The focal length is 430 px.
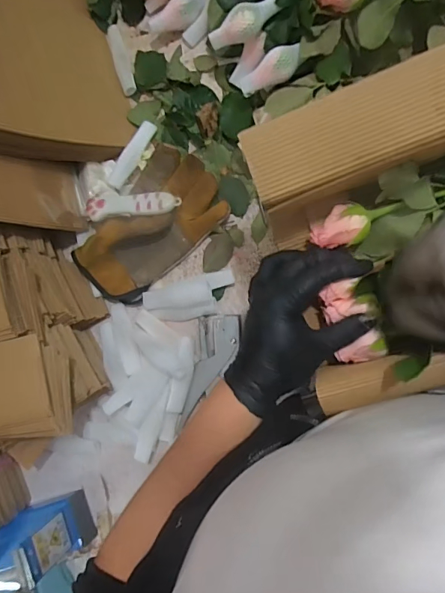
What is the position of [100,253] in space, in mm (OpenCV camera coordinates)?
(-147, -52, 519)

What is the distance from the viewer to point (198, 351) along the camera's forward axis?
51.6 cm

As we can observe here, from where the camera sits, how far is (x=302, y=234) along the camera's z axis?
37.7cm

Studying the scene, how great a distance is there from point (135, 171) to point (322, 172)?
0.303 meters

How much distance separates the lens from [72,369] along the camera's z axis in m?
0.461

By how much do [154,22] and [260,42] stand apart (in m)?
0.130

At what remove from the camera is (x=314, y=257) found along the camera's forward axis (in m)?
0.350

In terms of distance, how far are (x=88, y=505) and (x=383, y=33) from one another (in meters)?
0.616

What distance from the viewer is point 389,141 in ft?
0.976

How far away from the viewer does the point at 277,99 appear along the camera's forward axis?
430mm

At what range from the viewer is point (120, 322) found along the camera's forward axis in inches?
21.04

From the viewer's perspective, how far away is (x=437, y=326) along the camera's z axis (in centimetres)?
27.4

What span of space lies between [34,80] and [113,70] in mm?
111

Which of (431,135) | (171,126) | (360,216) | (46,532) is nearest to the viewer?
(431,135)

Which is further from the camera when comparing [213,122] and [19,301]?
[213,122]

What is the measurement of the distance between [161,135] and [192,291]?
0.209m

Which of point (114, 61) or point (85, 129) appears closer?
point (85, 129)

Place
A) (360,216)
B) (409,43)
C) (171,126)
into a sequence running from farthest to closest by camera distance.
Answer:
(171,126) > (409,43) > (360,216)

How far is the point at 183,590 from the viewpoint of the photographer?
193 mm

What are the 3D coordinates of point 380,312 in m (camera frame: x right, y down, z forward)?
(0.123, 0.013, 0.337)

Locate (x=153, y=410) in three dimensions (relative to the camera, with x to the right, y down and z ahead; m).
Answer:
(-0.080, 0.133, 0.504)

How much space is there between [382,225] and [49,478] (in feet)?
1.653

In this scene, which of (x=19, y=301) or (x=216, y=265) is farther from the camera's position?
(x=216, y=265)
